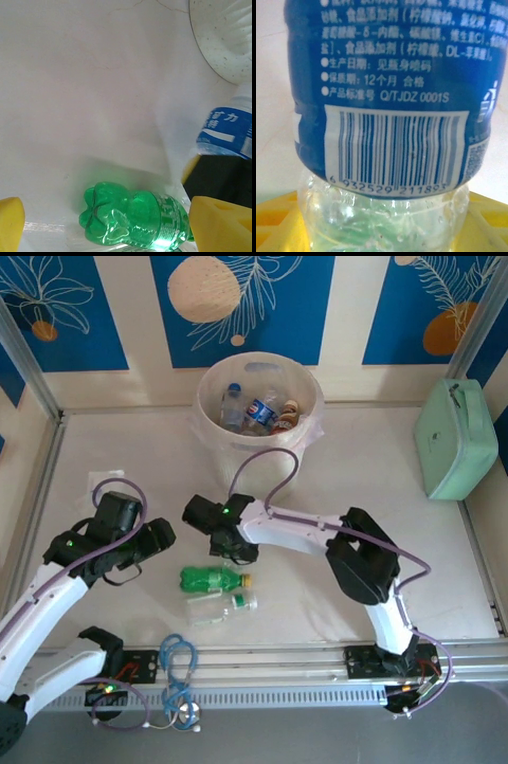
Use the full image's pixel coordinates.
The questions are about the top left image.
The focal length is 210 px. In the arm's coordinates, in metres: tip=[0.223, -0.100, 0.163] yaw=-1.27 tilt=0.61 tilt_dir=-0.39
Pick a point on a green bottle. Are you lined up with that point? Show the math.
Green bottle: pixel (135, 221)
Spot straight below the gripper: (51, 163)
Offset right in the picture ≈ 0.069 m
Offset up in the picture ≈ -0.053 m
Picture right, in the arm's axes = (cos(yaw), sin(yaw)) = (cos(-1.27), sin(-1.27)) = (0.296, -0.955)
Picture up, in the arm's axes = (-sin(yaw), cos(yaw)) = (0.955, 0.296)
Move = offset right · picture right + offset up · picture up = 0.069 · (0.296, -0.955) + (-0.053) · (0.955, 0.296) = (-0.030, -0.082) m
Target = tip + move = (0.223, -0.100) + (-0.030, -0.082) = (0.193, -0.182) m
Distance to move = √((-0.030)² + (-0.082)²) = 0.087 m
Lined up (within 0.02 m)? 0.087 ≥ 0.02, so no
